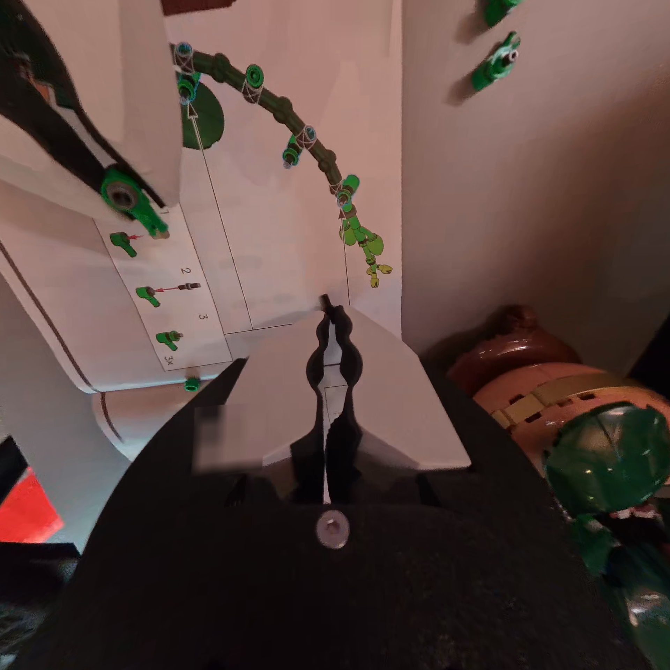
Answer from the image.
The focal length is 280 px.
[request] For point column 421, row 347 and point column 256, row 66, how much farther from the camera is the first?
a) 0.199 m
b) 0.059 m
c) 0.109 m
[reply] b)
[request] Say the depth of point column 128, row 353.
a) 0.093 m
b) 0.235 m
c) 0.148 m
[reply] c)
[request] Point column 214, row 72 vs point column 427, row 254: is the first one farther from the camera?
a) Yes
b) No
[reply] b)
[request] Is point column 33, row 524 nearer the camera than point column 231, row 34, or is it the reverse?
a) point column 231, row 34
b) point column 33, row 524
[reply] a)
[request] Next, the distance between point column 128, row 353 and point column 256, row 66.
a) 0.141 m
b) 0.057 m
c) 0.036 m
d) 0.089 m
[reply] a)
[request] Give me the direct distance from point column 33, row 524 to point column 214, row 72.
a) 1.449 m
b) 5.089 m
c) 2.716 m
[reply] a)
